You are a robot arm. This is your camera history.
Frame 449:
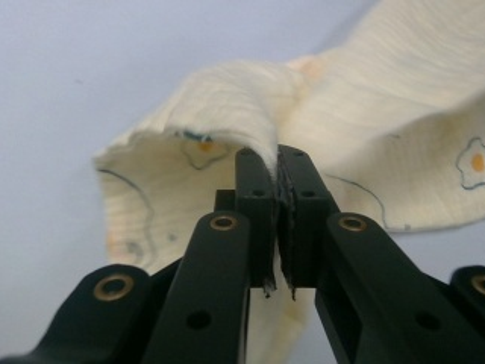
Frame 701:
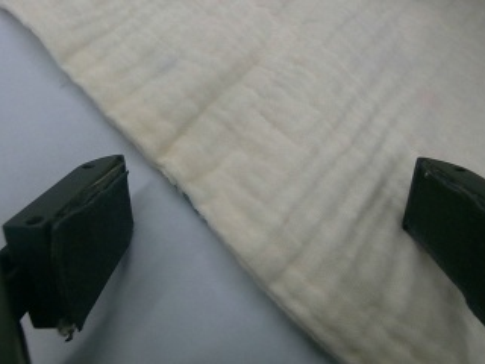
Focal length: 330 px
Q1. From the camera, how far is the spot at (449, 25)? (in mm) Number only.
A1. 141

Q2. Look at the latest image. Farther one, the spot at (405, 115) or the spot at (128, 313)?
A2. spot at (405, 115)

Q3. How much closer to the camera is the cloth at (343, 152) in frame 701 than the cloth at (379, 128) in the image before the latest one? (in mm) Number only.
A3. 58

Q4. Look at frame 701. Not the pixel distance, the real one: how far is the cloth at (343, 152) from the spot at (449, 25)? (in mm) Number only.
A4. 85

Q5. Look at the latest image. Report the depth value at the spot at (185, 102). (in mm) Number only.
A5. 121

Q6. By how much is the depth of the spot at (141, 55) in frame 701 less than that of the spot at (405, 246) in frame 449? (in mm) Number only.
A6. 45

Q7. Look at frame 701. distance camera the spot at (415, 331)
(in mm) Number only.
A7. 90

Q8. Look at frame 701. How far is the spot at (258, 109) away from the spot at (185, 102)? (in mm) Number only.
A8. 27

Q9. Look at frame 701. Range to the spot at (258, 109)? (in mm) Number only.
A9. 120

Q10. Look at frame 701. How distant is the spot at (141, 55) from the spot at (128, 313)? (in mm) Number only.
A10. 95

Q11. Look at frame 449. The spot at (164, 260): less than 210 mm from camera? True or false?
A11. True.

